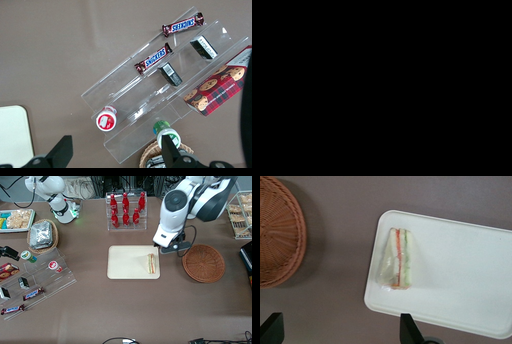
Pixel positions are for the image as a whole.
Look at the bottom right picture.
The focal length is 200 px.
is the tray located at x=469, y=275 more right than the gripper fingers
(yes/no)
Yes.
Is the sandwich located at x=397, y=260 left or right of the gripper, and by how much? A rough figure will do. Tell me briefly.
Close to 11 centimeters right.
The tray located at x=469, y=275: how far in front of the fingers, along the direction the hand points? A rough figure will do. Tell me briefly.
31 centimeters or so.
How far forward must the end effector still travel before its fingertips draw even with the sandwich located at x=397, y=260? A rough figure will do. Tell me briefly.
That'd be 33 centimeters.
